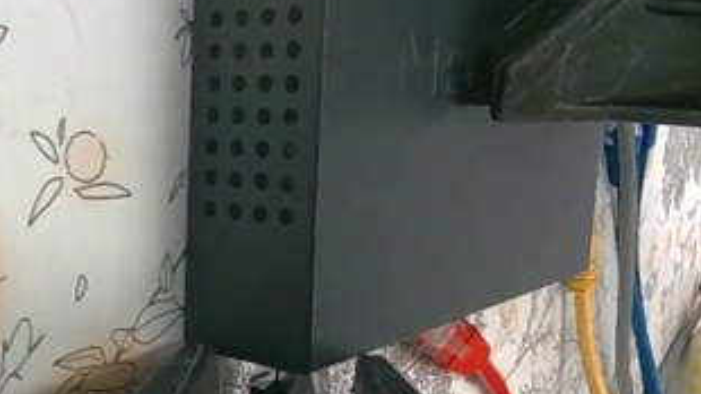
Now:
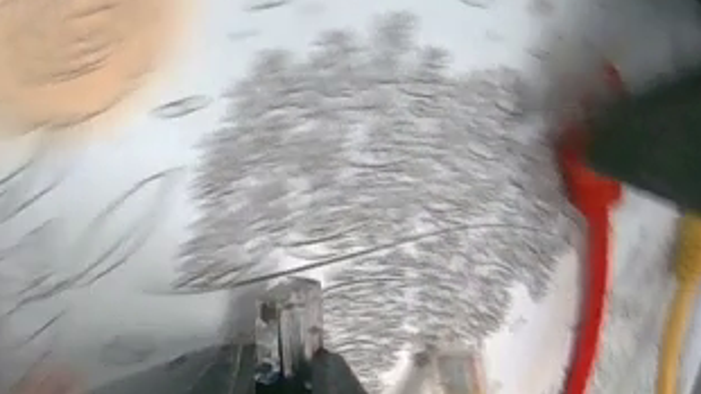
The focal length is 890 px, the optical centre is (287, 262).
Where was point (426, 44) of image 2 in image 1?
hidden
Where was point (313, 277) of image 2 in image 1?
out of view
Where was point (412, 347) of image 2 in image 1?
out of view
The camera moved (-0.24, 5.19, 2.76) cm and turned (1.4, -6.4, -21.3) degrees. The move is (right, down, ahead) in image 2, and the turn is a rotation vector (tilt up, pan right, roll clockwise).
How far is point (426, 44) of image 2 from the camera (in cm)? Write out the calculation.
Same point in image 1: hidden, so can't triangulate
Estimated depth ≈ 15.2 cm
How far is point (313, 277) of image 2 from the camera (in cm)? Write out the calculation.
Same point in image 1: out of view, so can't triangulate
Estimated depth ≈ 15.6 cm
